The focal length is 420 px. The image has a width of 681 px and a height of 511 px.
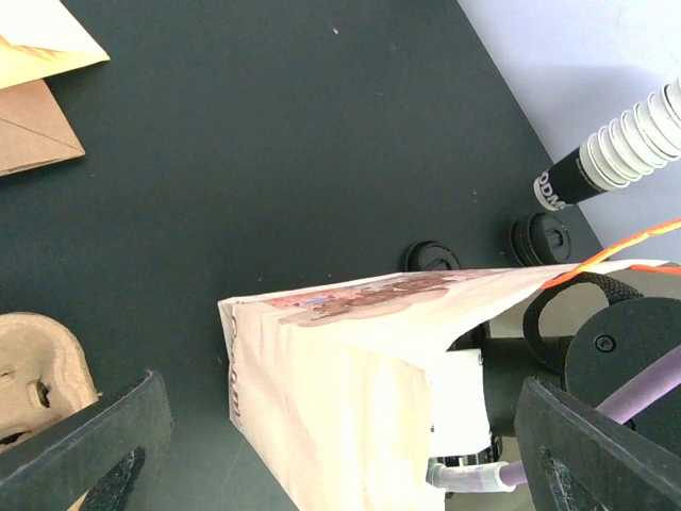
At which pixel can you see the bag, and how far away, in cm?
(341, 373), 18.9 cm

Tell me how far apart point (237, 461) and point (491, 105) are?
64.6cm

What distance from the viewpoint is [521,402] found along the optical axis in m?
0.094

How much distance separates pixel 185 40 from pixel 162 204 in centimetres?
21.3

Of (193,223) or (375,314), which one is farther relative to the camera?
(193,223)

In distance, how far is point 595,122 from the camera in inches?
27.86

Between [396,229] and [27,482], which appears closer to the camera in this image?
[27,482]

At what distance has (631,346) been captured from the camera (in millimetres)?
144

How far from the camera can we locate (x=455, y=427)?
7.94 inches

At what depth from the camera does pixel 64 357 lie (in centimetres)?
27.8

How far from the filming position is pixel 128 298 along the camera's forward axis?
1.204 ft

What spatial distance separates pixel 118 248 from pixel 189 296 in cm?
7.6

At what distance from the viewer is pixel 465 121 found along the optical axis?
655mm

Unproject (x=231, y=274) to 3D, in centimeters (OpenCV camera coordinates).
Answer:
(-10.9, 1.5, 41.5)

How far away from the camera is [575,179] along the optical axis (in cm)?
60.9

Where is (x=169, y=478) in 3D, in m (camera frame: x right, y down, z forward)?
(-0.140, 0.179, 0.338)

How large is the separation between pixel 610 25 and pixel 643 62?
78 millimetres

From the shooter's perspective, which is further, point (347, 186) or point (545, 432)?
point (347, 186)
